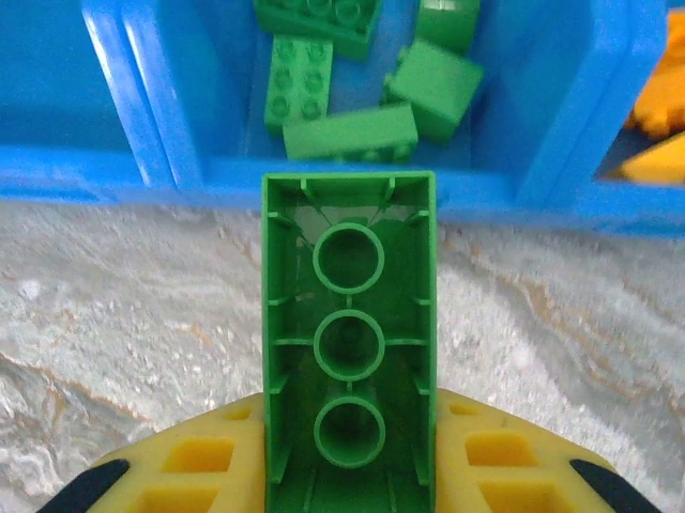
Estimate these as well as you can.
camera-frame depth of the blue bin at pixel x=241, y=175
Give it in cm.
17.3 cm.
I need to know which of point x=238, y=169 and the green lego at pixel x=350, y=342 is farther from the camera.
Point x=238, y=169.
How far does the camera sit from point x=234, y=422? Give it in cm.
7.6 cm.
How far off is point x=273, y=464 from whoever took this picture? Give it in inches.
3.0 in.
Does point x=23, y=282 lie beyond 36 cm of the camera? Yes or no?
No.
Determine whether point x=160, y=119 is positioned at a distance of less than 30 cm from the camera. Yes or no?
Yes.
